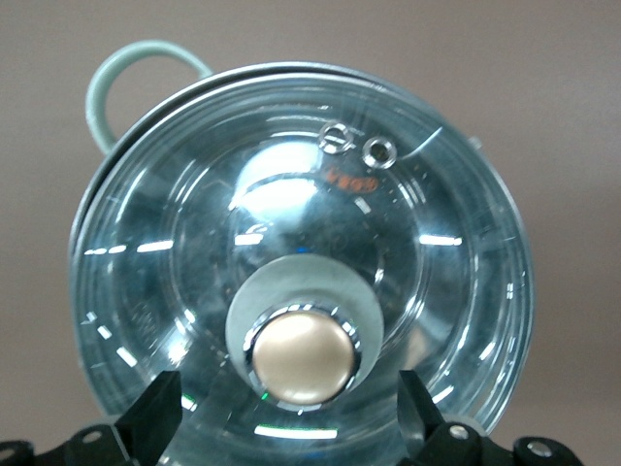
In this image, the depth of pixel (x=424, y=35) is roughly 30.8 centimetres.
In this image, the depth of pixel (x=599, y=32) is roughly 31.5 centimetres.
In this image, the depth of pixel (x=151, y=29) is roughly 29.8 centimetres.
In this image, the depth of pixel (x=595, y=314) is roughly 35.5 centimetres.
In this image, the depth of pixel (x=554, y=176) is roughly 33.2 centimetres.
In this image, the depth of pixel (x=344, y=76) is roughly 18.0 centimetres.
